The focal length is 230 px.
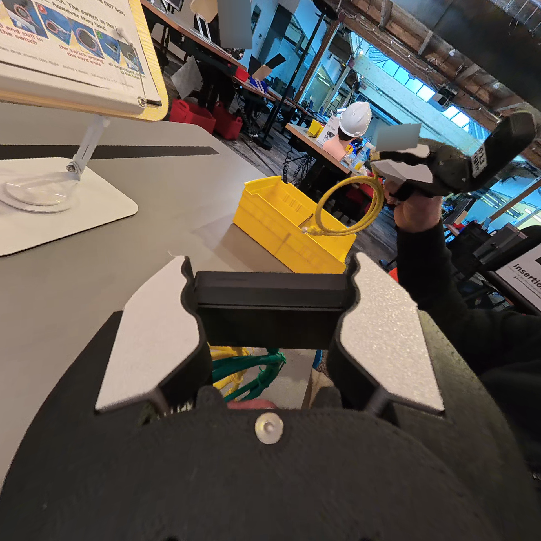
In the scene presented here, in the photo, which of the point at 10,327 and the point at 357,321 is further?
the point at 10,327

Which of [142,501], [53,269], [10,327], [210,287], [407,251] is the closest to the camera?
[142,501]

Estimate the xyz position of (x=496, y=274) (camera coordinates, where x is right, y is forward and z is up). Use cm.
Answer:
(56.6, 56.9, -1.0)

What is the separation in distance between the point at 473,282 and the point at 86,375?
3.144m

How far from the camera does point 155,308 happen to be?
0.085 meters

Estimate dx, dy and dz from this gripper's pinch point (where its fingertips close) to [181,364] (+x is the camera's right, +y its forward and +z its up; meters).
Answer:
(-0.026, -0.077, -0.037)

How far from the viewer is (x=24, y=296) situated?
0.808 ft

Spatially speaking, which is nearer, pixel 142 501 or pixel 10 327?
pixel 142 501

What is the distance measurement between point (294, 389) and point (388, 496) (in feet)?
1.067

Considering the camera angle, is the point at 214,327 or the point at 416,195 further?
the point at 416,195

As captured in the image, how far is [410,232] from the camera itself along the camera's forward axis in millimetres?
422

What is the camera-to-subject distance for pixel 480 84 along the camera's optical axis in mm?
4822

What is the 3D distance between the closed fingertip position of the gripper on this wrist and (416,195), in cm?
33.3

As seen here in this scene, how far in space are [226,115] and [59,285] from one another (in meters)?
3.637

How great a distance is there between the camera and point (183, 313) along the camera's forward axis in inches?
3.27

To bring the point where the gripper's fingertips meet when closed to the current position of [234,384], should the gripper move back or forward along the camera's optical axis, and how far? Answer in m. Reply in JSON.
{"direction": "forward", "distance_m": 0.097}

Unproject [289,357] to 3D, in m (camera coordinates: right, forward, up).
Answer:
(0.030, 0.369, -0.142)

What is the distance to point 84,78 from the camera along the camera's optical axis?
26.1 cm

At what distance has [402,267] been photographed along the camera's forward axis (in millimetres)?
471

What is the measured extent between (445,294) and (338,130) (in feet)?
5.642

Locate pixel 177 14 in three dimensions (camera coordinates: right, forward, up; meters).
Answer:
(-1.289, 3.141, 3.546)

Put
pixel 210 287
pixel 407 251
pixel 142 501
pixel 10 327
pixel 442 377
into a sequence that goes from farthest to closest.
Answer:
pixel 407 251 → pixel 10 327 → pixel 210 287 → pixel 442 377 → pixel 142 501

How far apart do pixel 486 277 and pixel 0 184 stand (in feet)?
3.176

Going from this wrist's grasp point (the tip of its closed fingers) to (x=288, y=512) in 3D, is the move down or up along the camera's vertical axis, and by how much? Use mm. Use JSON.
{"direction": "down", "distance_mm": 51}

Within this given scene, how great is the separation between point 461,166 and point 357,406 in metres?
0.429

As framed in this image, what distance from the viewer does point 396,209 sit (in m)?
0.416

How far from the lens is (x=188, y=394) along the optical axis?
0.228 feet
